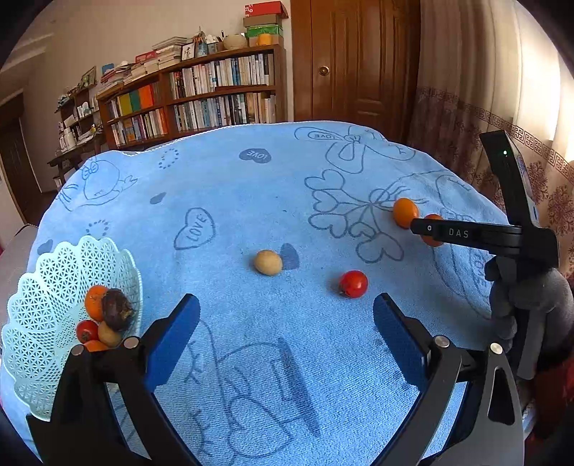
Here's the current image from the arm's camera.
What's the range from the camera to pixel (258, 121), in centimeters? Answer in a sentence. I'd say 126.8 cm.
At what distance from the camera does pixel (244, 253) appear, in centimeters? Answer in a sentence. The depth is 24.5 cm.
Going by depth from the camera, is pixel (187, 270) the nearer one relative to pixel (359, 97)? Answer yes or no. yes
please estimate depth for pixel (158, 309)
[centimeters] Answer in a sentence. Its depth is about 18.6 cm.
